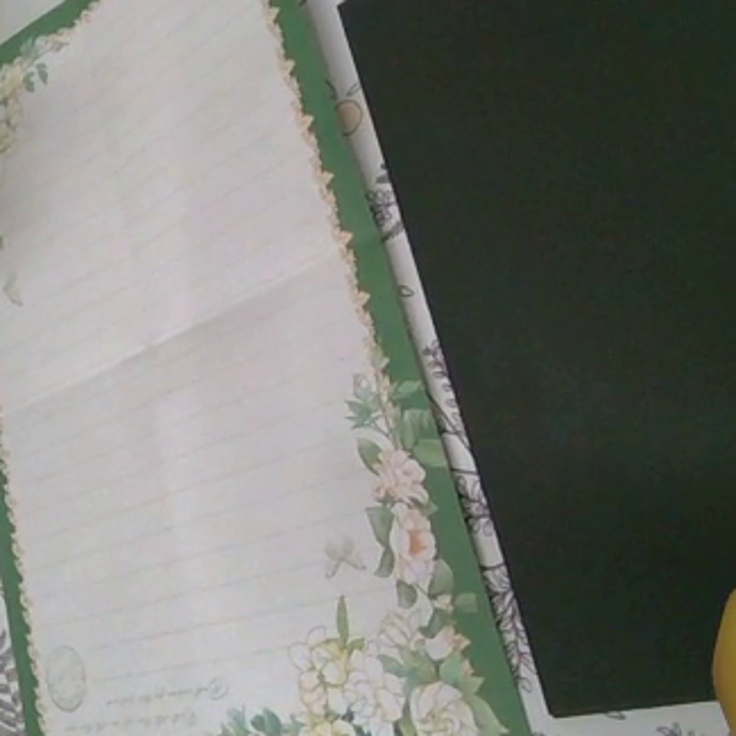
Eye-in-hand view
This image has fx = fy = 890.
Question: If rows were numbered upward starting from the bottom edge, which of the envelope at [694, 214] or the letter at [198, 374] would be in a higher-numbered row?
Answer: the envelope

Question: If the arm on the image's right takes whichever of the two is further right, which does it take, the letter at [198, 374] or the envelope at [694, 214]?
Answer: the envelope

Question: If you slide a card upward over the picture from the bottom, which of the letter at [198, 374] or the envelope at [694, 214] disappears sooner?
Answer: the letter

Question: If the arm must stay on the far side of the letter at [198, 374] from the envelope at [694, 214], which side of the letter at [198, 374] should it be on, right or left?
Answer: left

